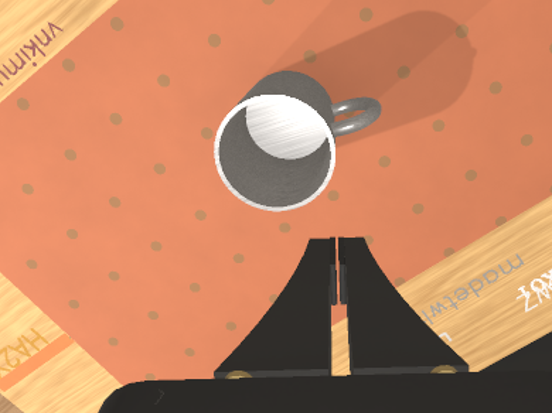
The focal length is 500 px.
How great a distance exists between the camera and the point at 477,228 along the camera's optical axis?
17.56 inches

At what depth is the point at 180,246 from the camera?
485 mm

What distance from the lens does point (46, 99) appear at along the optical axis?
1.453ft

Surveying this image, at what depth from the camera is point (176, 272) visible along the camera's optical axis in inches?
19.55

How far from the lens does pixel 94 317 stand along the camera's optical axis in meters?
0.527

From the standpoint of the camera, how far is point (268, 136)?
1.409ft

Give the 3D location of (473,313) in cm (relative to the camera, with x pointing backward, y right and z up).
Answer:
(-48.2, 19.8, -10.7)

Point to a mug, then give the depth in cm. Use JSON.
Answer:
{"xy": [285, 140], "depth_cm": 42.9}

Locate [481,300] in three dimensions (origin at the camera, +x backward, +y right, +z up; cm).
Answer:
(-47.5, 20.4, -9.3)

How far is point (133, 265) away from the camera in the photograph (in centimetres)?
49.8

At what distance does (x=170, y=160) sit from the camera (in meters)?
0.452
